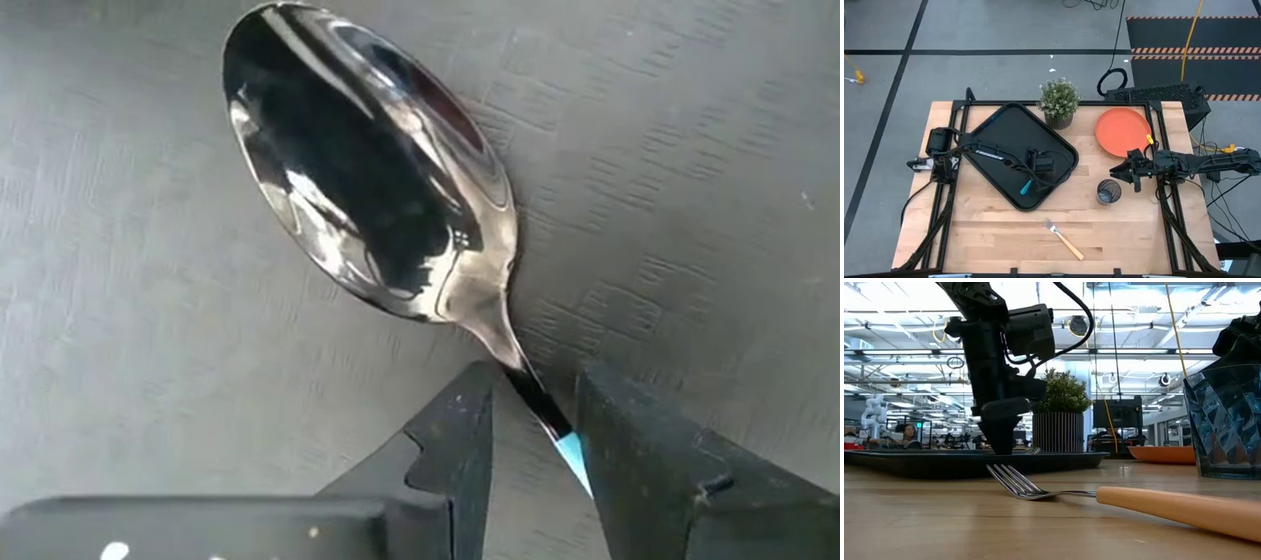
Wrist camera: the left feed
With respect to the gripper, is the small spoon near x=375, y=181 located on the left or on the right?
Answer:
Left.
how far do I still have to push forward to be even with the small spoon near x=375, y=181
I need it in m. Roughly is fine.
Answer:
Around 0.01 metres.
